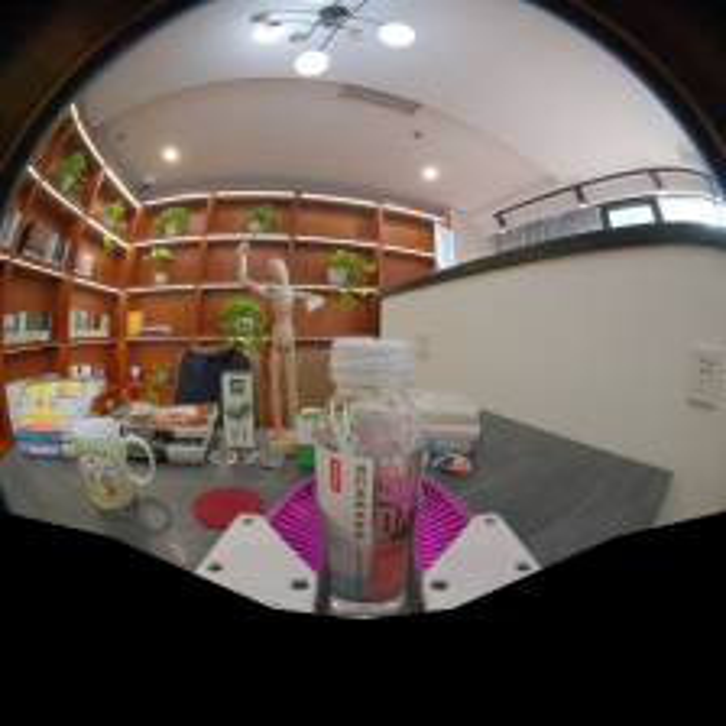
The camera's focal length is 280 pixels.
(1) Who's closer to the camera, the grey table @ (568, 481) or point (507, 218)?
Solution: grey table @ (568, 481)
(2) If you measured straight from the grey table @ (568, 481) to point (500, 260) with a ruler, what would you get? Answer in feet. No need to be exact. Digits only.
Solution: 2
(3) quick check: point (468, 306) or point (500, 260) closer to cam?
Solution: point (500, 260)
(4) Check which of point (341, 494) and point (380, 247) is farther from the camera.
Solution: point (380, 247)
(5) Camera-to-point (377, 244) range? Answer in feet. No need to be exact. Digits only.
Solution: 8
(6) How far does point (439, 157) lie from the point of view of this shot? Answer in feet. No need to be exact. Digits only.
Solution: 6
(7) What is the true 3D distance from point (377, 244) to point (507, 218)? Answer in feet. No need to be exact. Digits only.
Solution: 5
